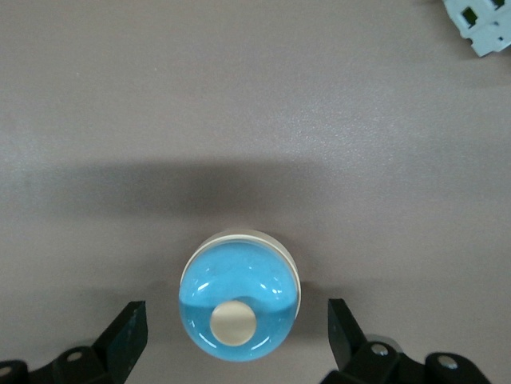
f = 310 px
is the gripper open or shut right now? it's open, with its two black fingers spread apart.
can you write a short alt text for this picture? a shiny round blue object with a cream knob sits on a plain grey surface near two black gripper fingers.
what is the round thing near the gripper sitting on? it's sitting on a plain grey surface.
You're looking through the wrist camera. How would you move to aim straight at the blue bell at (239, 298)? Report lengths in centimeters. right 0.3 / up 1.8
